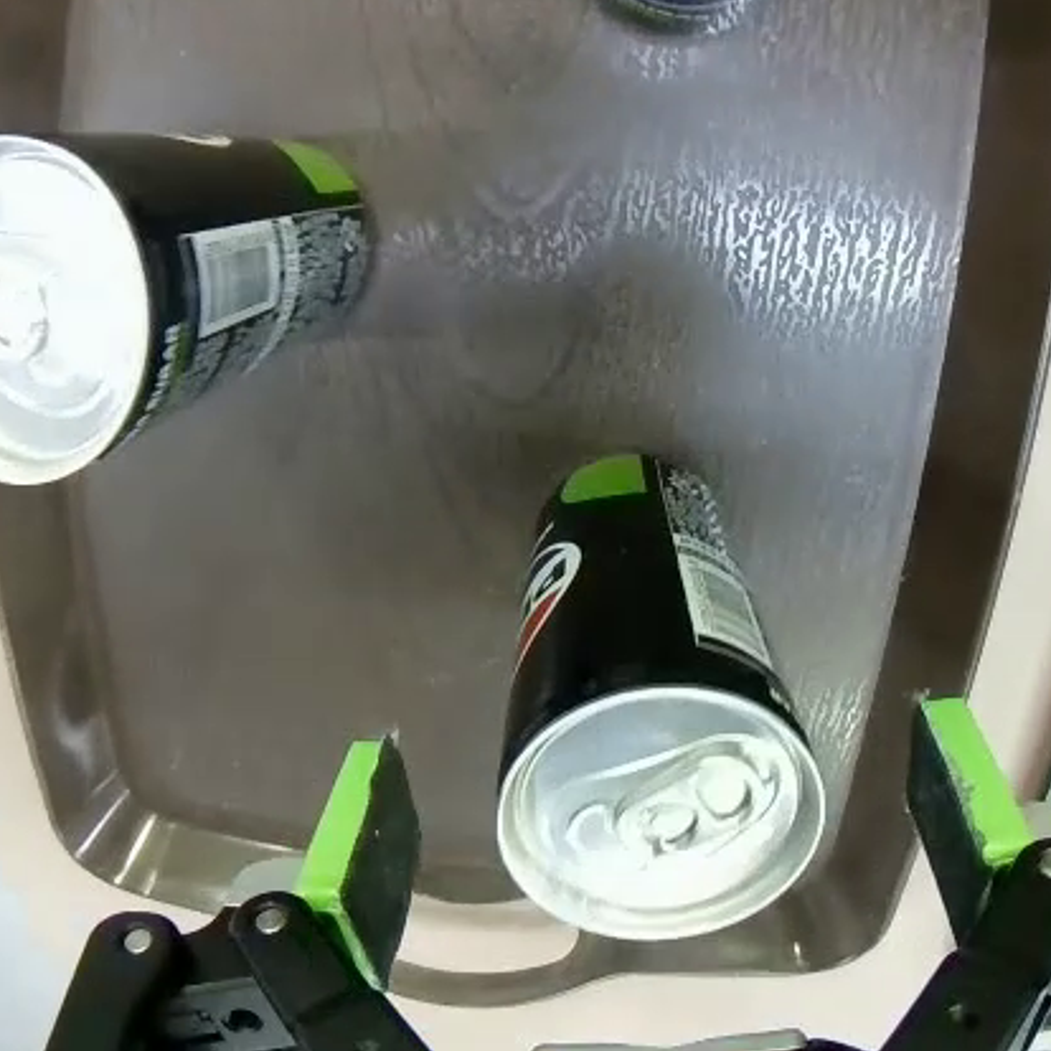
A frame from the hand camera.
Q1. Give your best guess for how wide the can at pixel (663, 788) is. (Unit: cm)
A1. Roughly 4.5 cm.

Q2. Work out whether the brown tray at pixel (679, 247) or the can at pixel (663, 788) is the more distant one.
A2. It would be the brown tray.

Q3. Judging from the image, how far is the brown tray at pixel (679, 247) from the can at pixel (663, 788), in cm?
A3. Straight line: 13.7 cm.

